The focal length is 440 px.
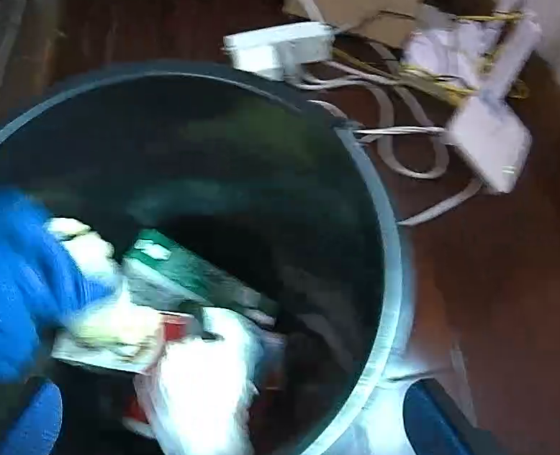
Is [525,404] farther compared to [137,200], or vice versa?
[525,404]

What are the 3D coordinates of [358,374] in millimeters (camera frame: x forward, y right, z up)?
(169, 33, -59)

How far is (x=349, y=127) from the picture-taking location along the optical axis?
22.6 centimetres

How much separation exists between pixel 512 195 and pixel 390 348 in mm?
476

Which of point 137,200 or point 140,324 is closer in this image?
point 140,324

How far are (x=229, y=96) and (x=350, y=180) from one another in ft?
0.282

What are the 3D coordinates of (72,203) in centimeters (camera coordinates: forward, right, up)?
(29.0, -14.7, 1.9)

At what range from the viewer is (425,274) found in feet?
1.561

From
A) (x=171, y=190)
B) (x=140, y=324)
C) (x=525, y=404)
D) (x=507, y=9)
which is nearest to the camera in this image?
(x=140, y=324)

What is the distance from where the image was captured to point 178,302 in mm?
351

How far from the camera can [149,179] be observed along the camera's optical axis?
0.319 meters

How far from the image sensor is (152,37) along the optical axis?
24.25 inches

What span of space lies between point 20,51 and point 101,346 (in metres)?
0.405

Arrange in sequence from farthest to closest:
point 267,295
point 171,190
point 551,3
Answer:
point 551,3
point 267,295
point 171,190

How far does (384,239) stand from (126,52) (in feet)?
1.797

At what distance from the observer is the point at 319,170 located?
0.249m

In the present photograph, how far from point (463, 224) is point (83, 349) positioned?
44.3cm

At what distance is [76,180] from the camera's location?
0.279 meters

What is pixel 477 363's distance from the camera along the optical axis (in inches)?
17.03

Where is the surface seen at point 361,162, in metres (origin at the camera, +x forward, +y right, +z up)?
(0.218, 0.041, 0.032)

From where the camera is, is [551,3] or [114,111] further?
[551,3]

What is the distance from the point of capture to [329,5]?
616 mm

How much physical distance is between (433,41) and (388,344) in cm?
60.8
